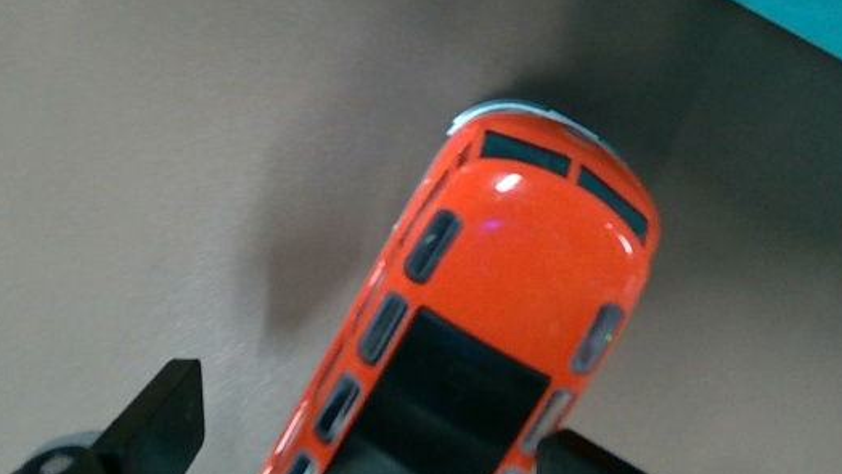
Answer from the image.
<question>alignment move for the bus seen at (x=532, y=246)?</question>
<answer>Right by 0.029 m, up by 0.048 m.</answer>
